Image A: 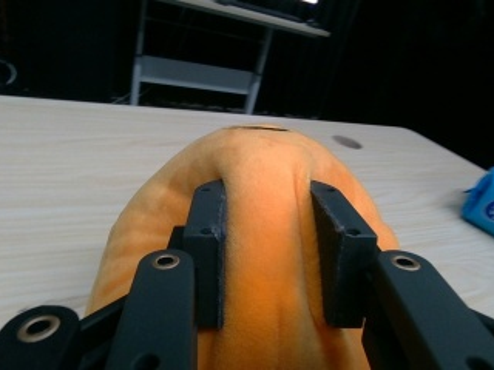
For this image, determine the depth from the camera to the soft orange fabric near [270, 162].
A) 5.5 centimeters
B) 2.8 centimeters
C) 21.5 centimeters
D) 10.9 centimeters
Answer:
D)
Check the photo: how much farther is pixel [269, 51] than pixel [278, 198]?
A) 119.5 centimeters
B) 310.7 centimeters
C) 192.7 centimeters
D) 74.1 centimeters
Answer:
C)
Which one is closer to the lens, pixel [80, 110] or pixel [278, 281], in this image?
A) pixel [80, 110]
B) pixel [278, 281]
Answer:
B)
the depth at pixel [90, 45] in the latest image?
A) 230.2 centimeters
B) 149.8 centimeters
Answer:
B)
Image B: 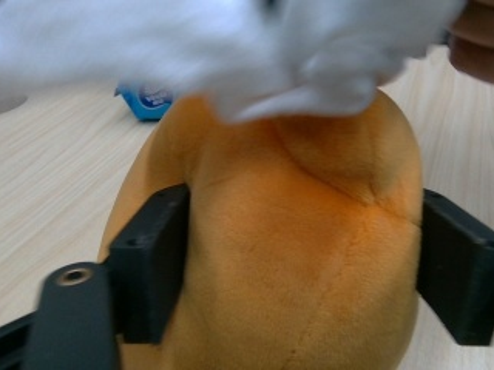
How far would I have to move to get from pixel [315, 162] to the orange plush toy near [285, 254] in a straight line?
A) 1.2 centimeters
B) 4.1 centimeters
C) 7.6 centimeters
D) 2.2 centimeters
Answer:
D)
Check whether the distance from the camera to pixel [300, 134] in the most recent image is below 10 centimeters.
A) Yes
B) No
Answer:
A)
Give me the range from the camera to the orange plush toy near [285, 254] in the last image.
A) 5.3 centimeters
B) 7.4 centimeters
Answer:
B)
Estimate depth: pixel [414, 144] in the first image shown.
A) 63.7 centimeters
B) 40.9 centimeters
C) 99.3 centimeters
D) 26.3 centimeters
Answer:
A)
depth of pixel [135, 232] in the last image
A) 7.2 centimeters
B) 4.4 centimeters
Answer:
A)
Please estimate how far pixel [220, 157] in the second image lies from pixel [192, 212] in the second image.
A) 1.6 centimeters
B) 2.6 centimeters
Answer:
A)
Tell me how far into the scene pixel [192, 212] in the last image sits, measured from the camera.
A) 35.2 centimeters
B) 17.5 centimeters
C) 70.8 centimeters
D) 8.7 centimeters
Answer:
D)
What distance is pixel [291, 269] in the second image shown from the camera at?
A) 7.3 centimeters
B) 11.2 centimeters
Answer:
A)
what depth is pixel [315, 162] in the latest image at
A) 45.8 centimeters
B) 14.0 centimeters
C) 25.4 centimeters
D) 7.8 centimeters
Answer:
D)
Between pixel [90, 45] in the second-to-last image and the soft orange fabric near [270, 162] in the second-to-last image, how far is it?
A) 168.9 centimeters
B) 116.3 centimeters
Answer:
A)
